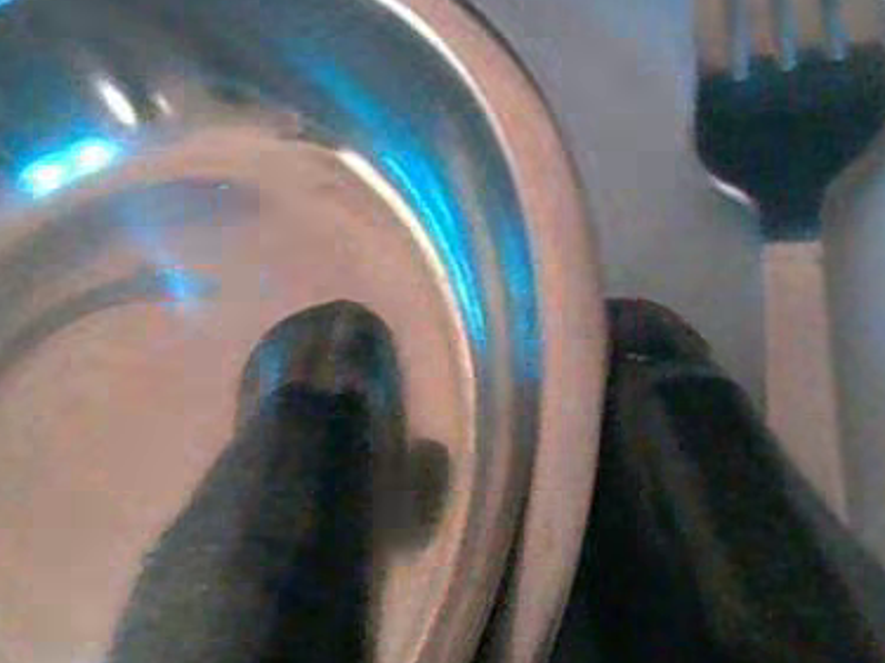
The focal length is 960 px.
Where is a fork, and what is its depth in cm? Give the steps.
Location: (796, 107)
Edges: (697, 147), (872, 144)
Apparent size = √((872 - 697)² + (147 - 144)²) = 175 px
Real size ≈ 2.1 cm
Depth = focal length · real size / apparent size = 960 · 2.1 / 175 = 11.5 cm
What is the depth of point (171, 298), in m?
0.152
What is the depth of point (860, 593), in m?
0.060
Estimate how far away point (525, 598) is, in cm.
7.0
